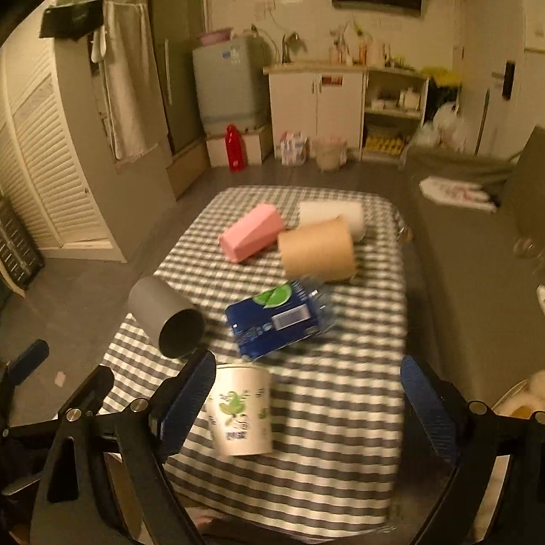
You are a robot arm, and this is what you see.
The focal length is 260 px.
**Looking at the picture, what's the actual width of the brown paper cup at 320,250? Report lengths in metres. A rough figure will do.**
0.09 m.

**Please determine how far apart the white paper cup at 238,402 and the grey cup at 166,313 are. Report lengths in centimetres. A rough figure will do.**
13 cm.

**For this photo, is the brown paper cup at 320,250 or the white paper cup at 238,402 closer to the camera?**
The white paper cup.

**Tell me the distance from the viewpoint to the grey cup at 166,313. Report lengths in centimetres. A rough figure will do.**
25 cm.

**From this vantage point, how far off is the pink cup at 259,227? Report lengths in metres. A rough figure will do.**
0.38 m.

